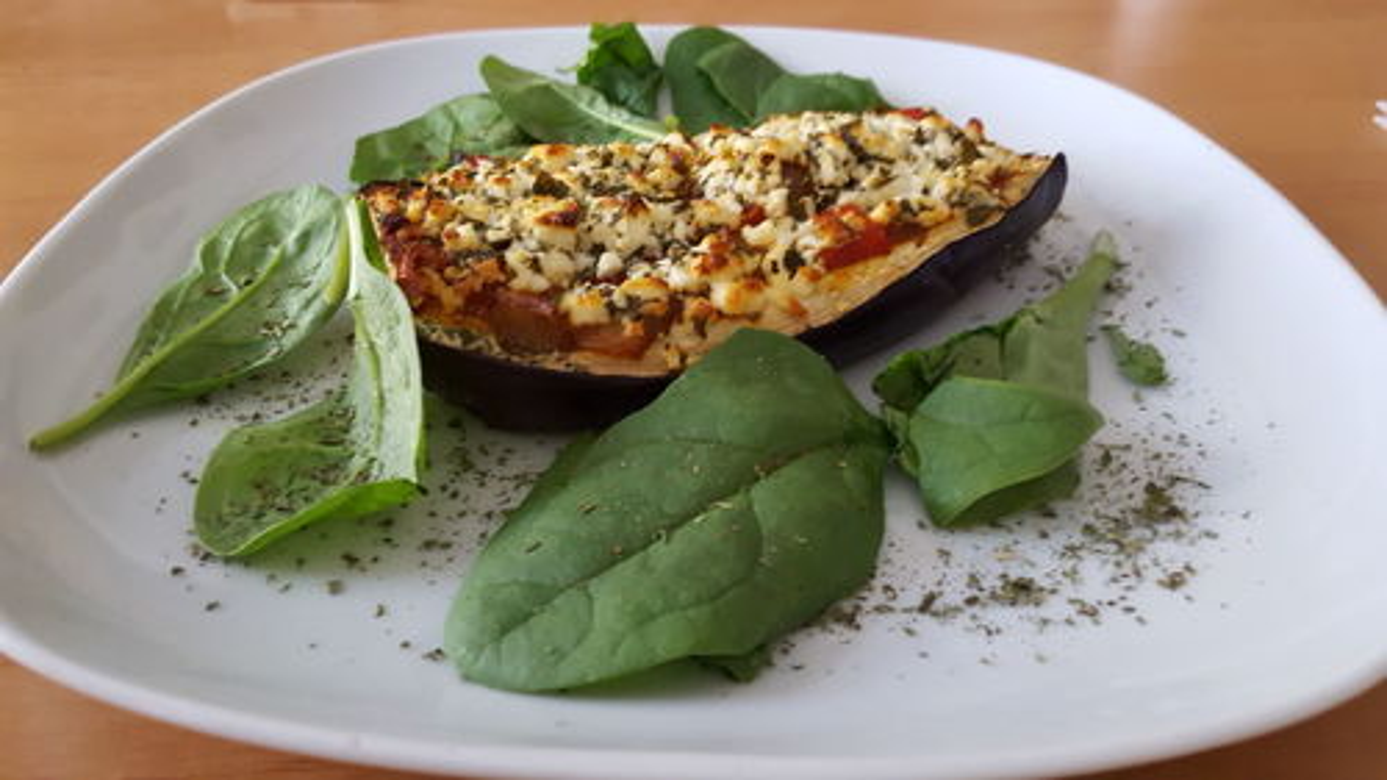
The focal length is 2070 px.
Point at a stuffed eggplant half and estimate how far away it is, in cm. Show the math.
Position in the image: (694, 253)
Edge pixels: (411, 303), (1061, 187)
Size in the image = √((1061 - 411)² + (303 - 187)²) = 660 px
Real size ≈ 13.6 cm
Depth = focal length · real size / size in the image = 2070 · 13.6 / 660 = 42.7 cm
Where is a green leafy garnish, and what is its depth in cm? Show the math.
Position in the image: (683, 526)
Edge pixels: (456, 659), (866, 414)
Size in the image = √((866 - 456)² + (659 - 414)²) = 478 px
Real size ≈ 8.5 cm
Depth = focal length · real size / size in the image = 2070 · 8.5 / 478 = 36.8 cm
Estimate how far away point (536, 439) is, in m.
0.42
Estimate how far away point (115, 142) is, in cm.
53.8
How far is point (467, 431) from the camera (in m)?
0.42
